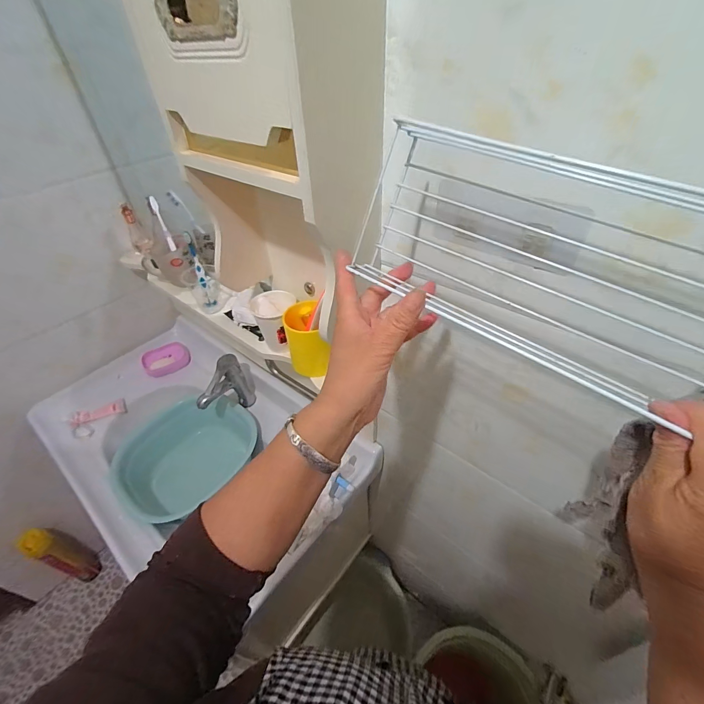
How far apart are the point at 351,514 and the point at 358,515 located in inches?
1.08

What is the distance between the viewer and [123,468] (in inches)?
32.77

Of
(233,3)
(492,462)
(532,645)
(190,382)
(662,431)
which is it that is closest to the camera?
(662,431)

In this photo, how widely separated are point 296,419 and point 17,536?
133.5cm

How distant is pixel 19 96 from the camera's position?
665 millimetres

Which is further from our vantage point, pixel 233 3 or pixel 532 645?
pixel 532 645

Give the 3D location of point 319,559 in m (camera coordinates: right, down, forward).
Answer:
(-0.083, 0.529, 0.894)

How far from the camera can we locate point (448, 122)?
30.6cm

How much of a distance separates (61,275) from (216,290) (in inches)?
20.16

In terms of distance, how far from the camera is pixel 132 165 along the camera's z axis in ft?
2.68

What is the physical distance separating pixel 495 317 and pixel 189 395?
77.4 centimetres

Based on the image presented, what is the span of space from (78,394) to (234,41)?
93.3 centimetres

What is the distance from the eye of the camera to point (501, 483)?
0.55 meters

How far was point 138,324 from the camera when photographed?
3.475 ft

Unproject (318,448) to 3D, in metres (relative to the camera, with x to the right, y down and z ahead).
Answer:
(-0.027, 0.078, 0.281)

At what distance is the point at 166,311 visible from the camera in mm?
1090

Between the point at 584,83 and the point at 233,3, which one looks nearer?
the point at 584,83

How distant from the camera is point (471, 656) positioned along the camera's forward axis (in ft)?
2.73

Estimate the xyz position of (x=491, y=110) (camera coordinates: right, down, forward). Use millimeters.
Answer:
(112, -195, 282)

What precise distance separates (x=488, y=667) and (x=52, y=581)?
1.33 metres

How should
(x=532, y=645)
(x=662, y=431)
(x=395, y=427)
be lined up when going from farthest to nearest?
(x=532, y=645), (x=395, y=427), (x=662, y=431)

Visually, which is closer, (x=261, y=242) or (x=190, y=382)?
(x=261, y=242)

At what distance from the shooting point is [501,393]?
45.1 cm
